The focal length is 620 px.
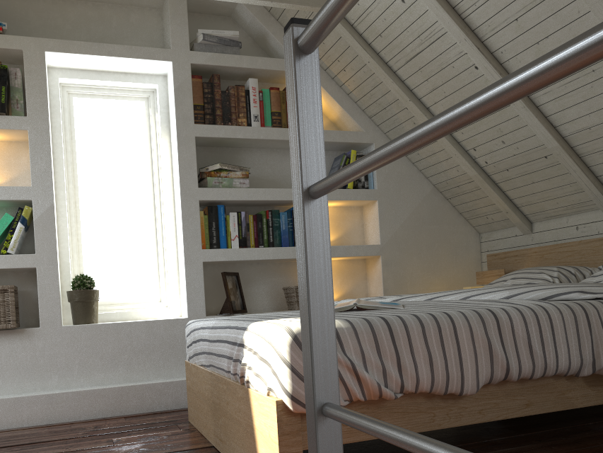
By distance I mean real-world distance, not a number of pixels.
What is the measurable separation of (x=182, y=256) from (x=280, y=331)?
192 cm

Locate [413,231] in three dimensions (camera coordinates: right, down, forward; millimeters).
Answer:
(664, 32, 3699)

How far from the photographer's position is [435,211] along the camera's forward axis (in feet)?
12.4

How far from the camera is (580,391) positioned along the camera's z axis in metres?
1.75

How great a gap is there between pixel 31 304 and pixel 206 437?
137 cm

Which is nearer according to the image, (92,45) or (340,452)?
(340,452)

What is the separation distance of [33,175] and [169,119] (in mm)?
796

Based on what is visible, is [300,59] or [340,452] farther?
[300,59]

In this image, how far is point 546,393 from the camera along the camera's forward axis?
171 centimetres

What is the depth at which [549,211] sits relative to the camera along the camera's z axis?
3.22 meters

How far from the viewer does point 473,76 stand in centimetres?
286

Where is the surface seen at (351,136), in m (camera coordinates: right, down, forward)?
(0.29, -0.51, 3.64)

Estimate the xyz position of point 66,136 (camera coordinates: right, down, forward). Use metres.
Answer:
(-1.24, -0.46, 3.40)

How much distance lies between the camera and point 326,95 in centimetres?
366

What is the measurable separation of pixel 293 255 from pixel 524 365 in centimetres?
193

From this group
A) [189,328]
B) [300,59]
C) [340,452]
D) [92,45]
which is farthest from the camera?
[92,45]

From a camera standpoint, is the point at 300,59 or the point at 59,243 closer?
the point at 300,59

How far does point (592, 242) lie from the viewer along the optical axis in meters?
2.85

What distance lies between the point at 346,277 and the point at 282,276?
1.32 feet

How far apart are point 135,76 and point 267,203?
3.17 ft

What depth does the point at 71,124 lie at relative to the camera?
135 inches

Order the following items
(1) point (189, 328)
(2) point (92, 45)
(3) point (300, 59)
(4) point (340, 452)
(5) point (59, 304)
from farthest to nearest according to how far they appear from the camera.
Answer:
(2) point (92, 45), (5) point (59, 304), (1) point (189, 328), (3) point (300, 59), (4) point (340, 452)

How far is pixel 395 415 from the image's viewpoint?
155cm
